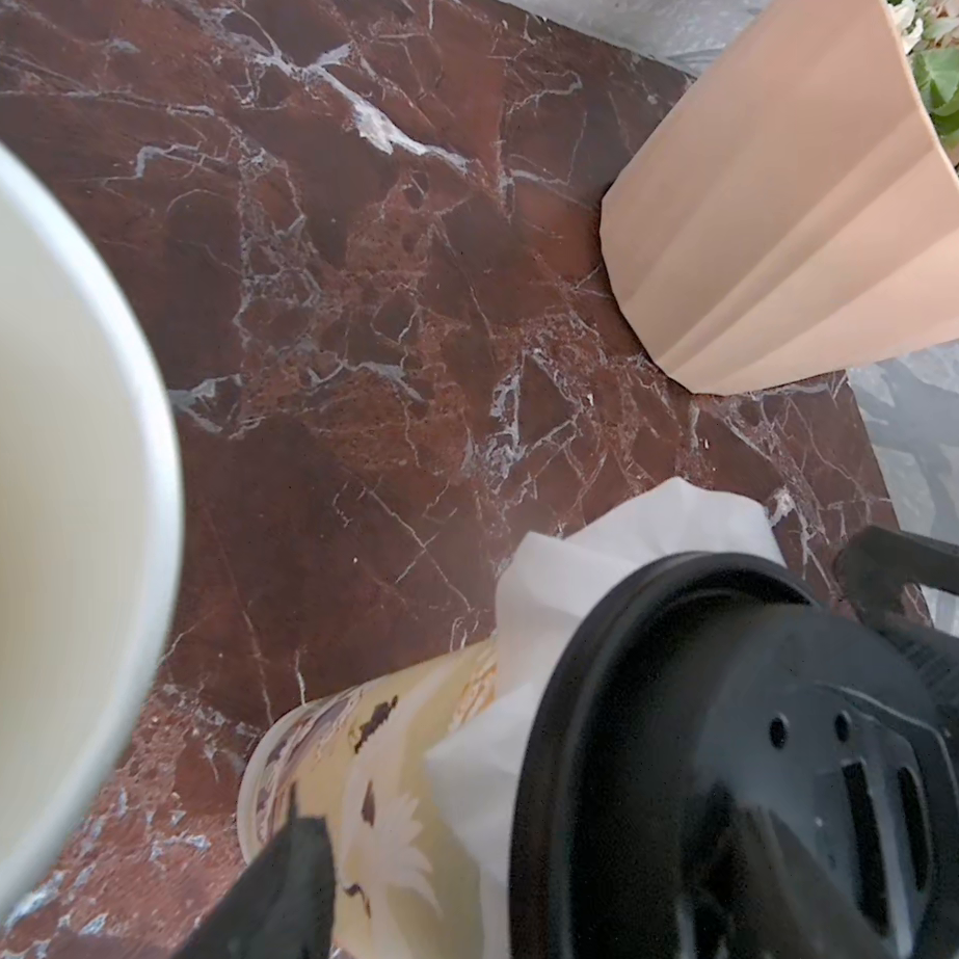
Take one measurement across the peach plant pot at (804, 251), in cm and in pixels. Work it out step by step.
Actual size ~ 17.4 cm
Edge pixels: (610, 275), (930, 122)
Apparent size = sqrt((930 - 610)**2 + (275 - 122)**2) = 355 px
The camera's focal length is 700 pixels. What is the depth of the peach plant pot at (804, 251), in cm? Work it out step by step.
Depth = focal length * actual size / apparent size = 700 * 17.4 / 355 = 34.3 cm
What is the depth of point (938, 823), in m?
0.113
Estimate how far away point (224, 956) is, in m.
0.069
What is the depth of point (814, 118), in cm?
30.3
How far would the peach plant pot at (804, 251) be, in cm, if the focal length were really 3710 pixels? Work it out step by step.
Depth = focal length * actual size / apparent size = 3710 * 17.4 / 355 = 181.8 cm
